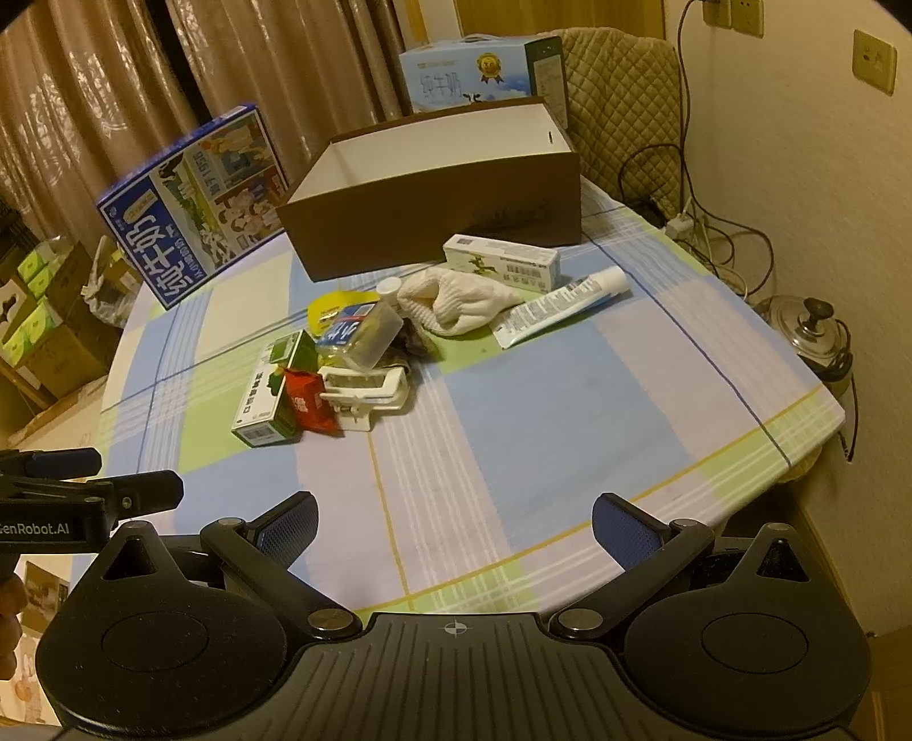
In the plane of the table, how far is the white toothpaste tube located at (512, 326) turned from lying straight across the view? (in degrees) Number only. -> 17
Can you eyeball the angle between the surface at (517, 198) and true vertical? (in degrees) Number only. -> 2
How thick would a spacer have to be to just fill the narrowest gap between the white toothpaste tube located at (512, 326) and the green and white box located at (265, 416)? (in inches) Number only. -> 7.6
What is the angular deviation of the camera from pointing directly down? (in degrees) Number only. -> 42
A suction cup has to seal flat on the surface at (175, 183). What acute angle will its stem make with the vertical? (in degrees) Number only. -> 87
